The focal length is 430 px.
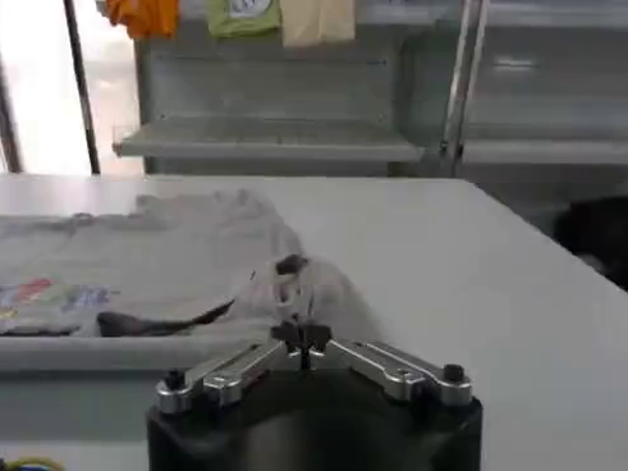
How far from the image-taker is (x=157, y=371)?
27.4cm

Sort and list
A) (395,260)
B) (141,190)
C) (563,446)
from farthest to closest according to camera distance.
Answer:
1. (141,190)
2. (395,260)
3. (563,446)

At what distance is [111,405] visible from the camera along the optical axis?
24.8 centimetres

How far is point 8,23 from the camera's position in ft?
5.164

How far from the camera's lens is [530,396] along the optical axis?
0.278 meters

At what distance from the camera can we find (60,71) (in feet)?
5.356

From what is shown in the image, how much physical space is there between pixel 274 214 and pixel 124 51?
142.7 cm

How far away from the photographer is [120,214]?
53.6 centimetres

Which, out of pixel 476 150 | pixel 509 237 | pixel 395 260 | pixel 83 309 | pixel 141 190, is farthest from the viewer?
pixel 476 150

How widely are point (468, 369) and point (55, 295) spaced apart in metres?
0.334

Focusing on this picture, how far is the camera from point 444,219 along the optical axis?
567mm

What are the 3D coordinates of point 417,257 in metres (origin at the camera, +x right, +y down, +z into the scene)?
(0.109, 0.024, 0.457)

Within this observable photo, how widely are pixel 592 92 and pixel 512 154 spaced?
0.586 m

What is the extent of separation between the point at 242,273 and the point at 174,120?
1.237m

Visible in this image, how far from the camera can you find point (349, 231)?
0.517 meters

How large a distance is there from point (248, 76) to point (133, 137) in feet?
1.539

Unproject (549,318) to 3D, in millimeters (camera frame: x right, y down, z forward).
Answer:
(196, 69, 362)

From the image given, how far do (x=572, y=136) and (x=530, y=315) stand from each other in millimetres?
1361

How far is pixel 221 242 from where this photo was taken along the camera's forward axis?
1.484 ft

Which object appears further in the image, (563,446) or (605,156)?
(605,156)

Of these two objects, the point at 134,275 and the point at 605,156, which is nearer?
the point at 134,275

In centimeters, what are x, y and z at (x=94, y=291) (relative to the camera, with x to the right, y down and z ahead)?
(-19.1, 4.8, 35.5)

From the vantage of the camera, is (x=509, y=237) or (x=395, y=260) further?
(x=509, y=237)
